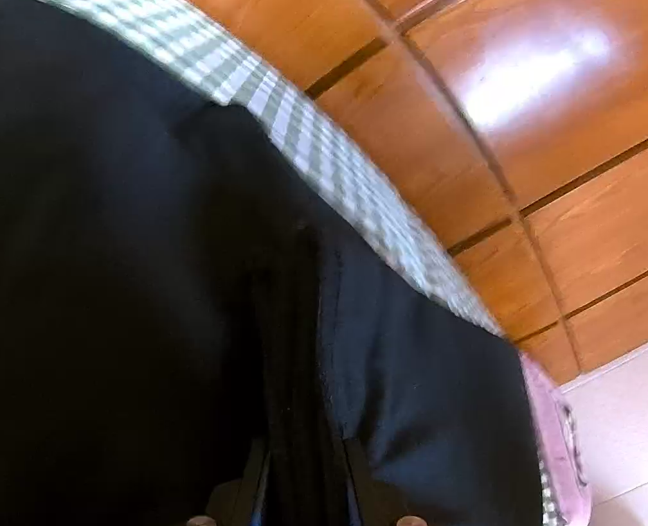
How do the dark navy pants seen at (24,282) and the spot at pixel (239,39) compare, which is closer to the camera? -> dark navy pants seen at (24,282)
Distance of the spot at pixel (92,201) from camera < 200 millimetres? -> yep
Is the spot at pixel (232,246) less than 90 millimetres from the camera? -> nope
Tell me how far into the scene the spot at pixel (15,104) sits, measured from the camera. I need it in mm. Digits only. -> 103
